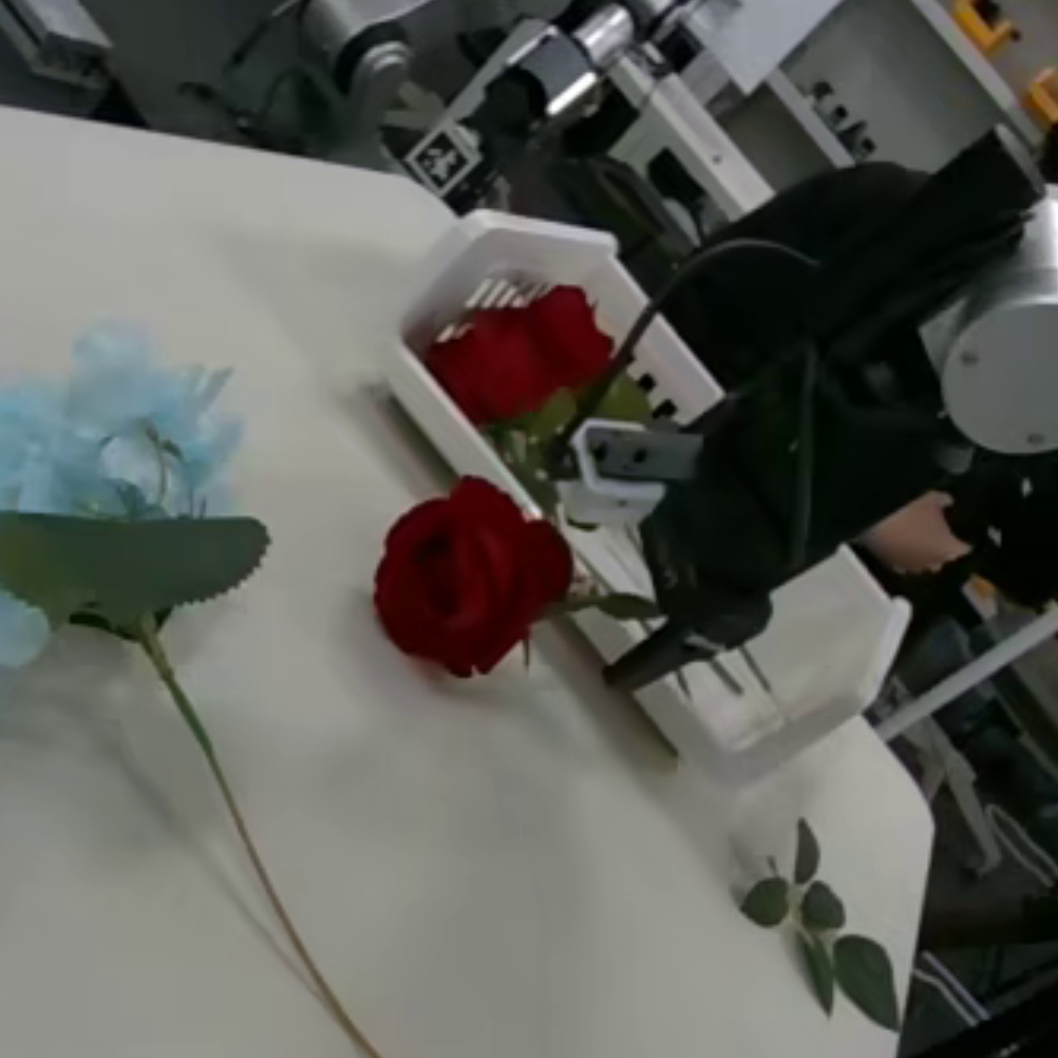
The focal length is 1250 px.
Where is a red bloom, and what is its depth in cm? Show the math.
Pixel: (467, 578)
Edges: (397, 648), (522, 513)
Size in the image = √((522 − 397)² + (648 − 513)²) = 184 px
Physical size ≈ 9.1 cm
Depth = focal length × physical size / size in the image = 1250 × 9.1 / 184 = 61.8 cm
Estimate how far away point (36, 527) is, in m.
0.343
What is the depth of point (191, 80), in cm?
285.2
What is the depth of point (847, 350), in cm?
50.3
